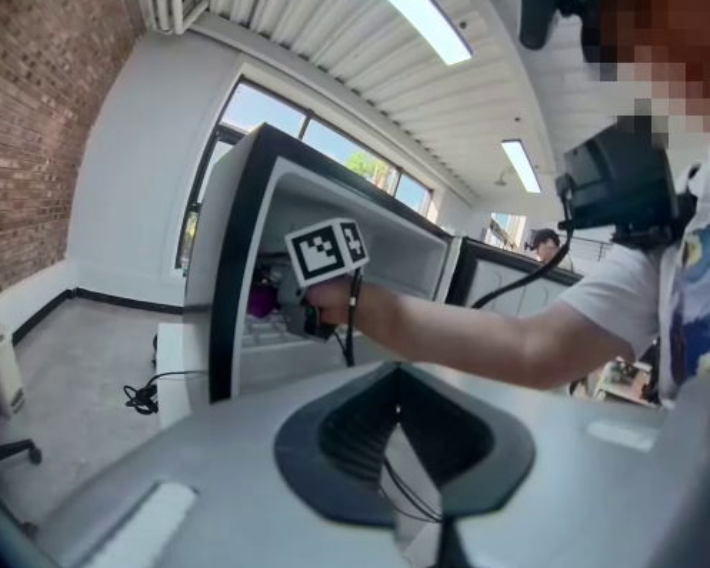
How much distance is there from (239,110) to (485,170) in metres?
3.304

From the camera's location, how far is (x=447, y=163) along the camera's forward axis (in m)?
2.840

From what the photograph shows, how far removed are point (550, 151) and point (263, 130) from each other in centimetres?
253.5

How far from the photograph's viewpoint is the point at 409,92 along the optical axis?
161.6 cm

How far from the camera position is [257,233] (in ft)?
0.519

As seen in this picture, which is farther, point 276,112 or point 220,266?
point 276,112

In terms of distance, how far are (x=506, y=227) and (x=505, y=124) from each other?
227.5cm

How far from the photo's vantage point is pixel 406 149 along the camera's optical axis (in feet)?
8.352

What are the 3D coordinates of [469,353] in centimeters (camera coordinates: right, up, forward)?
(12.9, -8.3, 22.1)

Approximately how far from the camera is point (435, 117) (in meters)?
1.879

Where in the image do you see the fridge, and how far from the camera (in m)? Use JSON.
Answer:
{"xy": [226, 259], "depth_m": 0.150}

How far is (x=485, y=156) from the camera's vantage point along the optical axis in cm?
223.0

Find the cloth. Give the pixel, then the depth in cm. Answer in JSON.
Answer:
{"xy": [263, 301], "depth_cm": 30.2}

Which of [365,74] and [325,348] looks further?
[365,74]

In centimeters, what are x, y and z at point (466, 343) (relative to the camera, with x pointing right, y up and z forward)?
(12.6, -7.1, 22.3)

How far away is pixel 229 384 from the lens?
180 mm

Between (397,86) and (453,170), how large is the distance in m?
1.893

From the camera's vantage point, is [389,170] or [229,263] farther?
[389,170]

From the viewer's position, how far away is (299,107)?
199.9 centimetres
